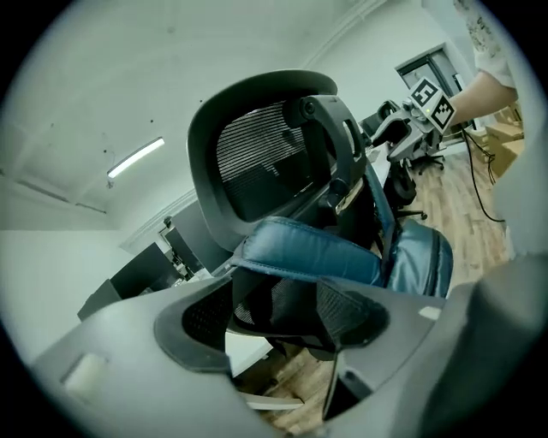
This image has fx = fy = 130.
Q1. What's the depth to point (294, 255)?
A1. Somewhere near 12.9 centimeters.

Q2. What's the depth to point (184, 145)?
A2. Somewhere near 253.4 centimeters.

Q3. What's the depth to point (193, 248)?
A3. Somewhere near 47.5 centimeters.

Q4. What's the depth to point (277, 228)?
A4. Somewhere near 13.4 centimeters.

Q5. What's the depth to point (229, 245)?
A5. Somewhere near 16.6 centimeters.

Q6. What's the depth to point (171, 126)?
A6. Somewhere near 184.7 centimeters.

